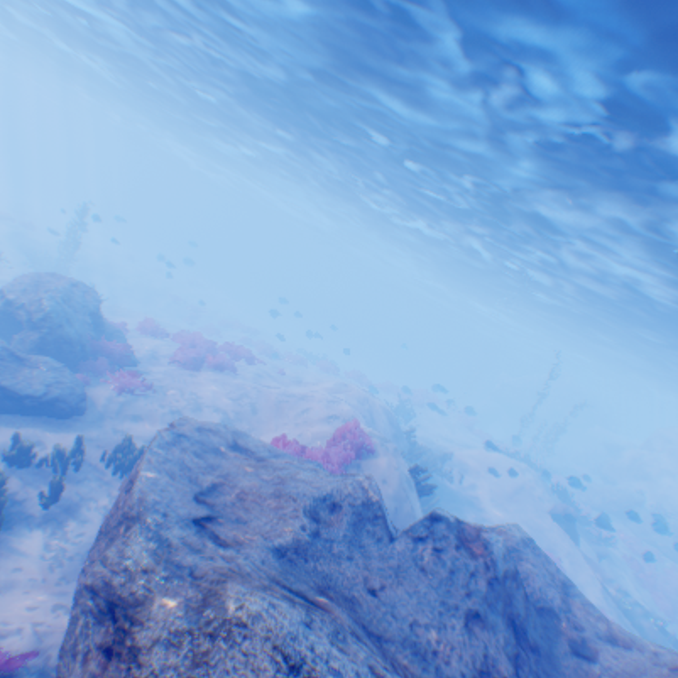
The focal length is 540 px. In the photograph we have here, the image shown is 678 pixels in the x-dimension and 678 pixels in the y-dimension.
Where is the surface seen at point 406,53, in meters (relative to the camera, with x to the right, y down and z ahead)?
(1.72, -7.33, 14.02)

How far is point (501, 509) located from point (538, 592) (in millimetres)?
15070

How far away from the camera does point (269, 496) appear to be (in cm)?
802

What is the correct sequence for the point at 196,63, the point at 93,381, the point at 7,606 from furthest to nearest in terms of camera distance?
1. the point at 196,63
2. the point at 93,381
3. the point at 7,606

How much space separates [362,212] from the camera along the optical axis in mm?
40418

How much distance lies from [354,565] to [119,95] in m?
47.3

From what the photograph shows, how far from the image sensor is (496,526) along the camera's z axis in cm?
1078

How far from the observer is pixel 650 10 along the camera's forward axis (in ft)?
28.8

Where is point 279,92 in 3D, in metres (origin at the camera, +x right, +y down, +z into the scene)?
(-2.46, -10.15, 22.37)

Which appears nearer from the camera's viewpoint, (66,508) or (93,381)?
(66,508)

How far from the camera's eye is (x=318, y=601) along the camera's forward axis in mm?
6135

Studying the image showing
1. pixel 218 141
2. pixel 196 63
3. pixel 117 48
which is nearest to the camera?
pixel 196 63

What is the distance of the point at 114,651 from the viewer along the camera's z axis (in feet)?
18.1

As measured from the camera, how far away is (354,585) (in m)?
7.03

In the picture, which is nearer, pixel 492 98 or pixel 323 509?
pixel 323 509

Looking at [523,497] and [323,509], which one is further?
[523,497]

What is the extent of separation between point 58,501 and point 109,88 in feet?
138

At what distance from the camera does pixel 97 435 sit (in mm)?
13789

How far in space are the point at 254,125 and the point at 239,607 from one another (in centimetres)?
2958

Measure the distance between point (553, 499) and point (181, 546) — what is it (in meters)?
24.0

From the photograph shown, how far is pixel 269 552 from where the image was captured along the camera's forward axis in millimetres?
6853

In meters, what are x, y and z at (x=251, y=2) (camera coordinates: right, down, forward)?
(-2.54, -9.66, 15.64)

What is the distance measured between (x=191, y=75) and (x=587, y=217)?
19.7 metres
